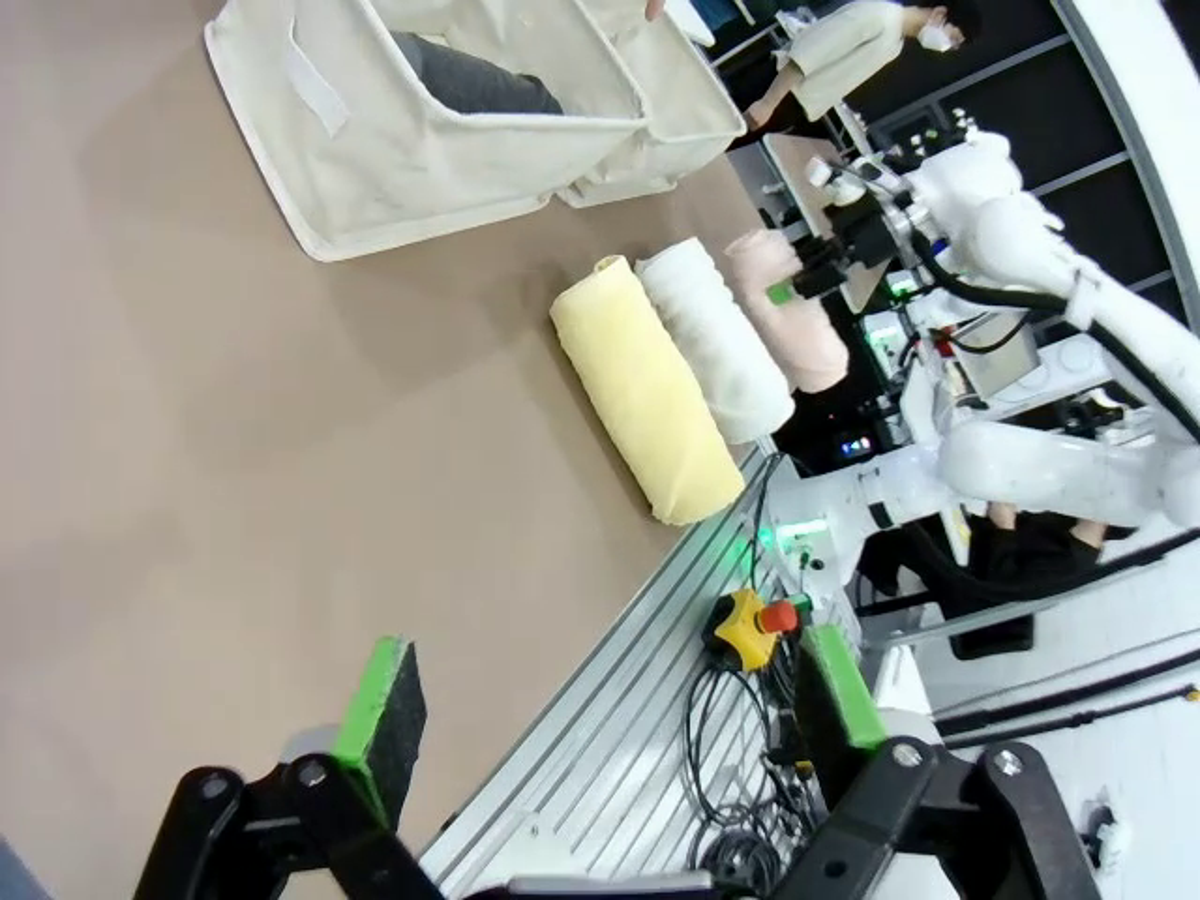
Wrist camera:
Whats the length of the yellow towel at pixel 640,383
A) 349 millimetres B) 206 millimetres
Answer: B) 206 millimetres
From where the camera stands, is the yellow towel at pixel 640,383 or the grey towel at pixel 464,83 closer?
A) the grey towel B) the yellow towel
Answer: A) the grey towel
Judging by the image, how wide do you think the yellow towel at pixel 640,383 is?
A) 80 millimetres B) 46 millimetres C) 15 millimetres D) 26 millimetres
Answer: A) 80 millimetres
